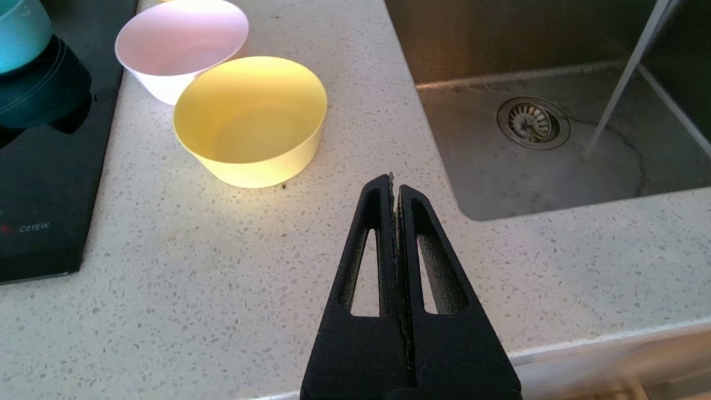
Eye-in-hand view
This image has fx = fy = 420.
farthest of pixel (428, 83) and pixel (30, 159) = pixel (428, 83)
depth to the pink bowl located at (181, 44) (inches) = 16.6
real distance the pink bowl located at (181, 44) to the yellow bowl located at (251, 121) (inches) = 4.9
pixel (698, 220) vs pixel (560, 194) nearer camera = pixel (698, 220)
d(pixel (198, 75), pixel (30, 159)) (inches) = 6.8
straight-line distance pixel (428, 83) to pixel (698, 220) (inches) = 18.5
